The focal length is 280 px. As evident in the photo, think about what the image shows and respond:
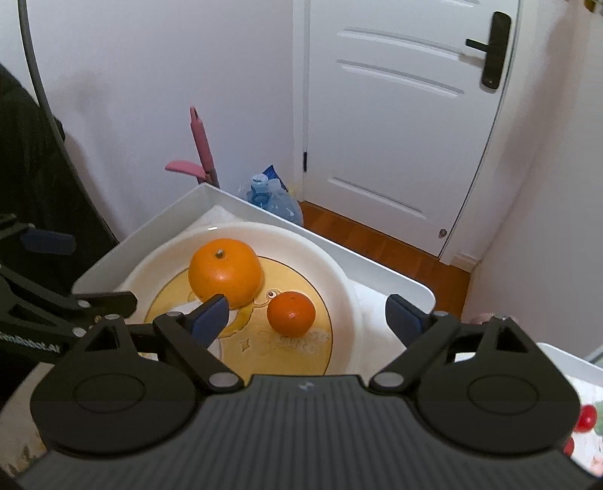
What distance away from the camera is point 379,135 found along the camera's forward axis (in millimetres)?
1066

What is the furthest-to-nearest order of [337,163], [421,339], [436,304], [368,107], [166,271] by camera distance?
[337,163] → [436,304] → [368,107] → [166,271] → [421,339]

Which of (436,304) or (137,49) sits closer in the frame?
(137,49)

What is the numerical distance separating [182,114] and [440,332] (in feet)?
2.798

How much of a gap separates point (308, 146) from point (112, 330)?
1309 millimetres

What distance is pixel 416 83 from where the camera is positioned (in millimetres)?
845

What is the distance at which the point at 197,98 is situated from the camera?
0.743 meters

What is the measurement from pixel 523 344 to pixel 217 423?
8.6cm

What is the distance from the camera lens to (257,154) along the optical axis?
3.704ft

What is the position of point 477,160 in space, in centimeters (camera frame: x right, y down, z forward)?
(64.4, -26.8, 88.0)

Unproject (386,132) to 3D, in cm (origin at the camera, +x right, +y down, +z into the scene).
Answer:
(32.8, -40.0, 103.6)

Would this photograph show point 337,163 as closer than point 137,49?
No

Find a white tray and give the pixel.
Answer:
[396,271]

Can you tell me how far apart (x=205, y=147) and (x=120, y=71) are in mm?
381

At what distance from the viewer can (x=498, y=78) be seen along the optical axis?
2.120 feet

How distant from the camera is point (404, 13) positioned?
27.22 inches

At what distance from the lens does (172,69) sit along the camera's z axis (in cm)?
61.6

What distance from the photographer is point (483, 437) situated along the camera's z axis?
0.109ft
